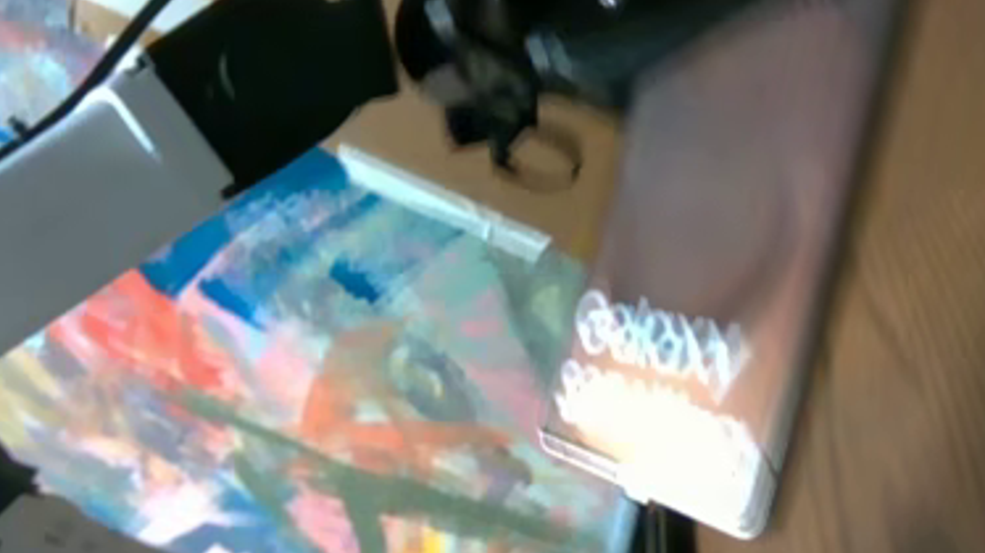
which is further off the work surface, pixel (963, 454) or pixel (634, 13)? pixel (634, 13)
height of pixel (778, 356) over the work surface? about 19.0 cm
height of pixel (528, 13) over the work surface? about 25.3 cm
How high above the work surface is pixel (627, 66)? about 22.6 cm
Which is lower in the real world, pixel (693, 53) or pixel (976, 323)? pixel (976, 323)
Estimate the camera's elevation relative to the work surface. about 26.3 cm
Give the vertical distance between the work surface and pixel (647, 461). about 19.6 cm
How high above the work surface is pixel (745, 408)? about 19.0 cm
